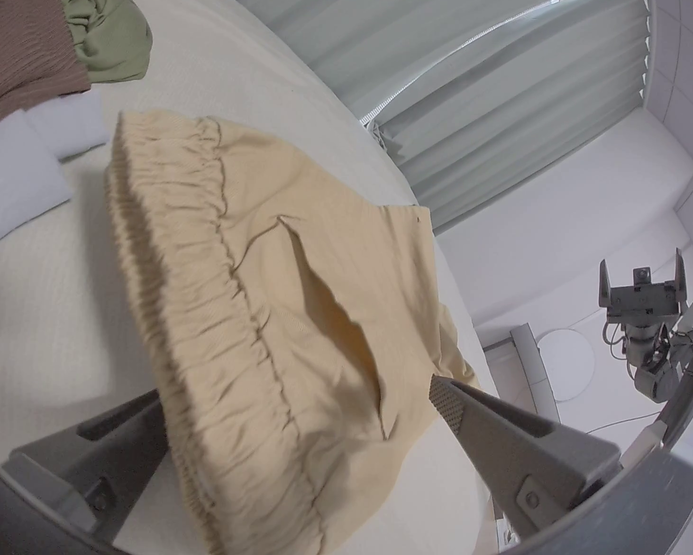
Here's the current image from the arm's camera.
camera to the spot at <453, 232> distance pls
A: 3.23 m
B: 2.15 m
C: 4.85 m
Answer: B
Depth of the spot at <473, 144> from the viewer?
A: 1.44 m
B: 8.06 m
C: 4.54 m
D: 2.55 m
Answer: A
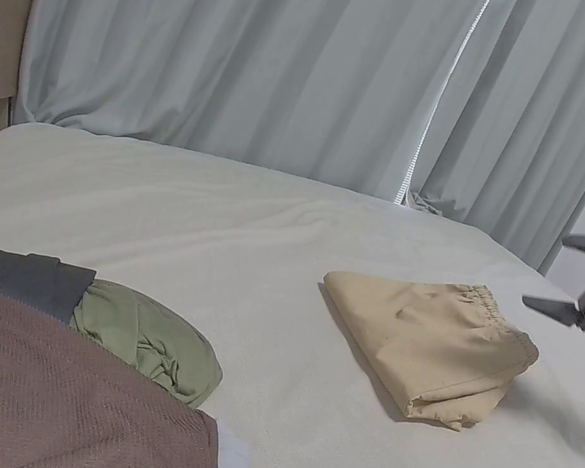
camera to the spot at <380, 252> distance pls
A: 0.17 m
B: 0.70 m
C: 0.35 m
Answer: B
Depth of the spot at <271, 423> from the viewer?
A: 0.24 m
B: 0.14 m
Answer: A
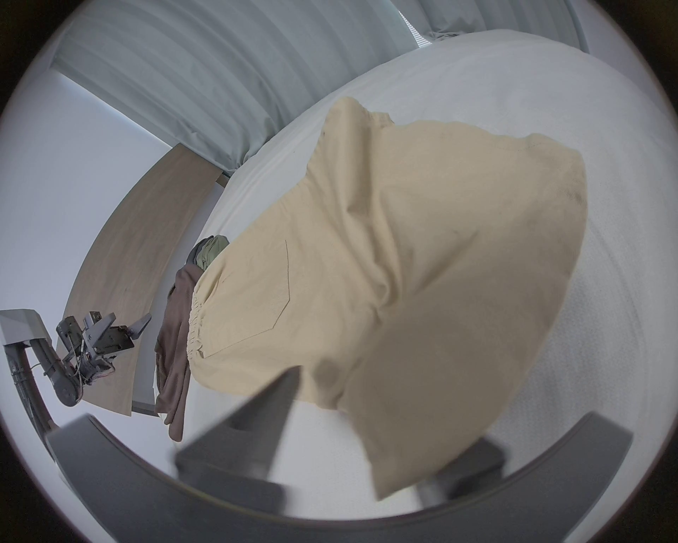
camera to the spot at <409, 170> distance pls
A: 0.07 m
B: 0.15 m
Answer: B
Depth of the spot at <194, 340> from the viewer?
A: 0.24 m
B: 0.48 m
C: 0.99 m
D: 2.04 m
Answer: A
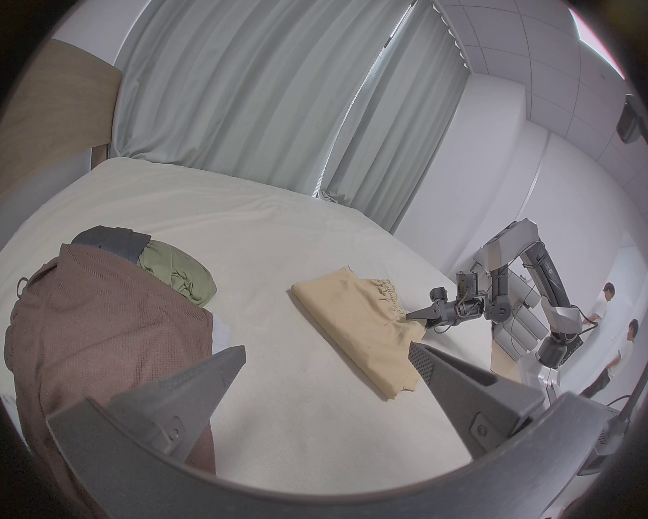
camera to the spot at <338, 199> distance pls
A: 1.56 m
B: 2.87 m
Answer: A
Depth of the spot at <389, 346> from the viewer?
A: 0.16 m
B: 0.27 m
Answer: B
